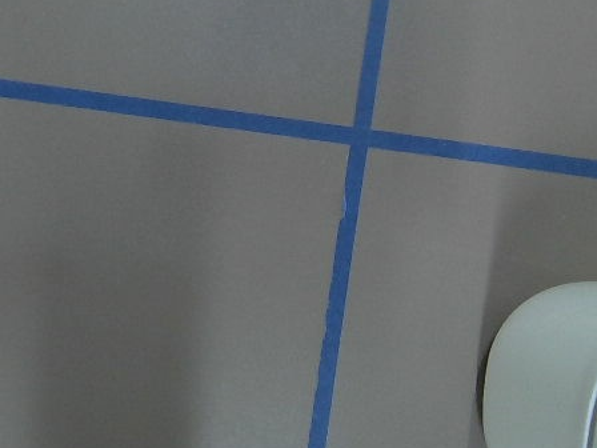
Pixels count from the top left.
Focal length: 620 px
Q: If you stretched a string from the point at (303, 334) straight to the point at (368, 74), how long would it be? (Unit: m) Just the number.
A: 0.150
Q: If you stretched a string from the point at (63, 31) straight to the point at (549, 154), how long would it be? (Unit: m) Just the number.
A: 0.280
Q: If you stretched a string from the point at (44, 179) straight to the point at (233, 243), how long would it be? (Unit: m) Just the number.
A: 0.112
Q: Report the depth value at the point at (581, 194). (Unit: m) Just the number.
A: 0.357
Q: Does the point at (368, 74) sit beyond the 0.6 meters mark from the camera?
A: No.
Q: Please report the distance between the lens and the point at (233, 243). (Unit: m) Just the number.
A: 0.344
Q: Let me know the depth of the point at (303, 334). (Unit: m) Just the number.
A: 0.344
